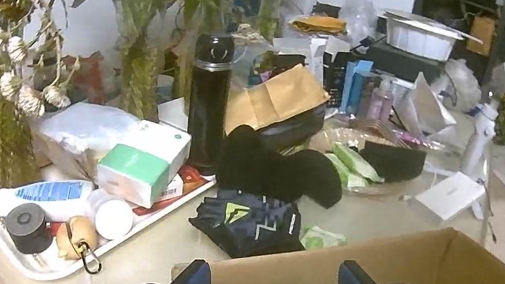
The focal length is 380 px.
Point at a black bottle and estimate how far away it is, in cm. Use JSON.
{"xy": [215, 48], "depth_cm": 54.6}
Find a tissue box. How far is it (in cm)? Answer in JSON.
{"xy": [138, 170], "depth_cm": 49.1}
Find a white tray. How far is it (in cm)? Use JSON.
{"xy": [45, 266], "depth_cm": 40.7}
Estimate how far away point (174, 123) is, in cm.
83.0
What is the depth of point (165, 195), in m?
0.555
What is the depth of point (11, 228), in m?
0.395
